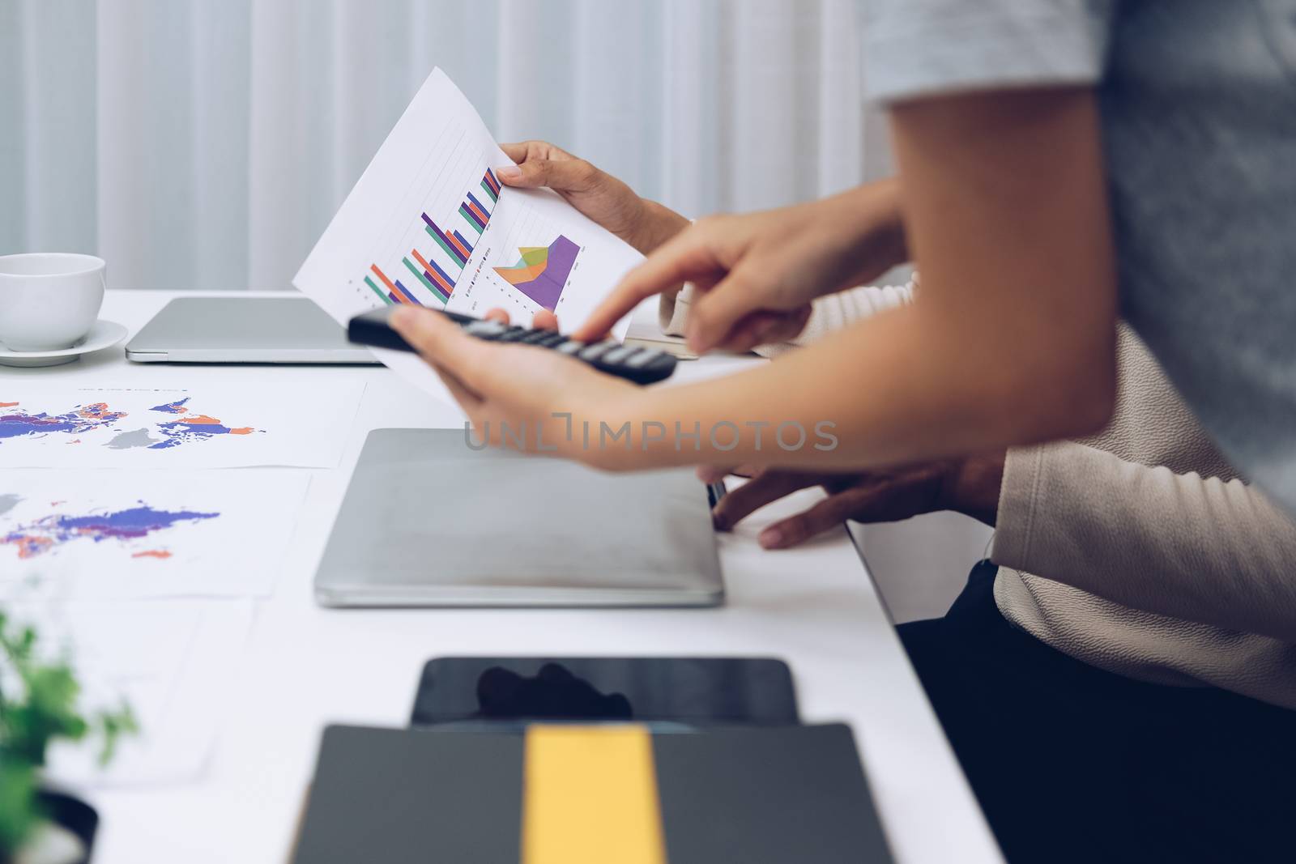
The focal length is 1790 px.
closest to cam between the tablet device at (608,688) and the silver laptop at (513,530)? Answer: tablet device
